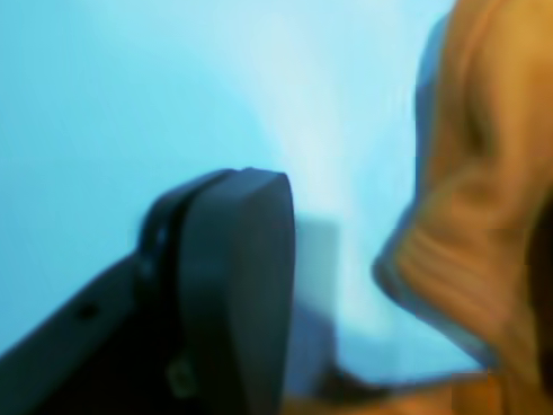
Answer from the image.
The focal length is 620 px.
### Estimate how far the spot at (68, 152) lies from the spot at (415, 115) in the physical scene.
2.5in

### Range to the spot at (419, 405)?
4.4in

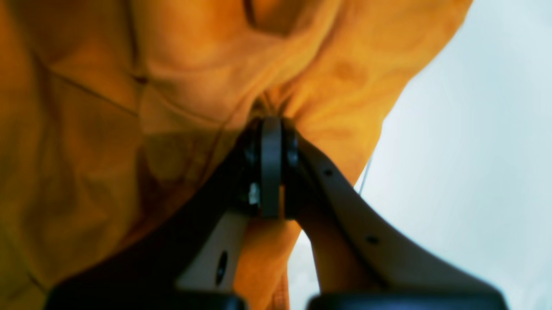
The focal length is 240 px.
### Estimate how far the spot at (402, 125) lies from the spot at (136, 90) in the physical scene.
5.2in

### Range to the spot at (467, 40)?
5.1in

